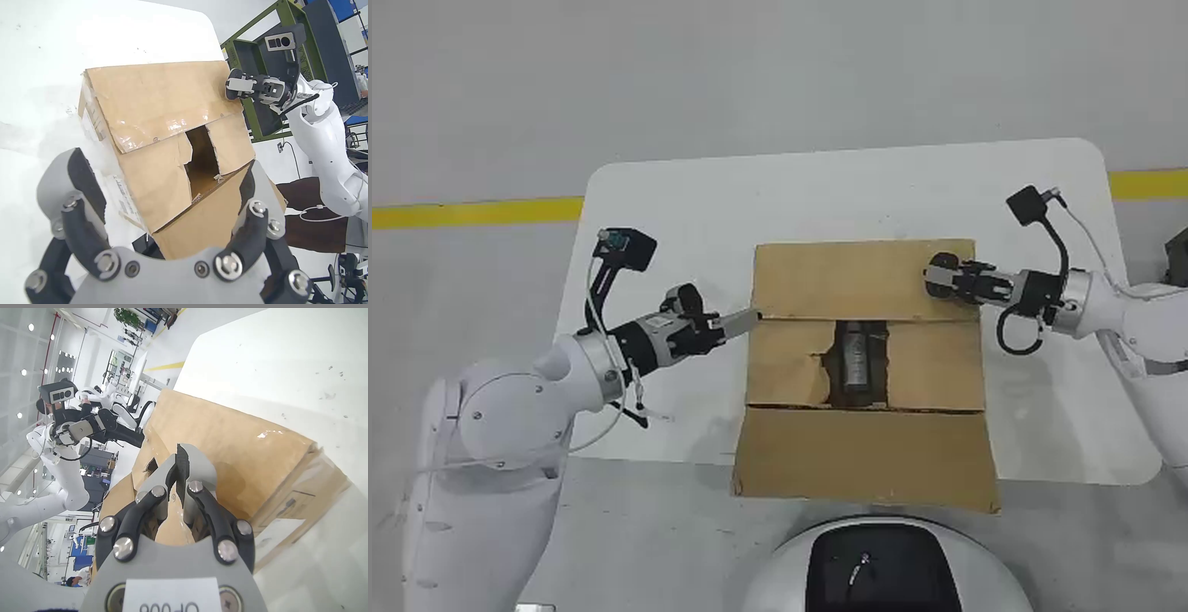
nearer the camera? the surface at (239, 47) or the surface at (184, 121)
A: the surface at (239, 47)
B: the surface at (184, 121)
B
Tell me how far into the scene the box located at (161, 107) sits, measured from the camera.
A: 25.5 centimetres
B: 43.1 centimetres
C: 72.7 centimetres
A
Depth reading at the surface at (167, 218)?
A: 24.4 centimetres
B: 36.7 centimetres
C: 16.2 centimetres
A
Camera-to-surface at (322, 123) range?
A: 18.5 centimetres
B: 27.4 centimetres
C: 40.7 centimetres
C
The surface at (303, 295) is how far from the camera?
A: 6.3 centimetres
B: 11.5 centimetres
C: 3.5 centimetres
D: 20.9 centimetres
A
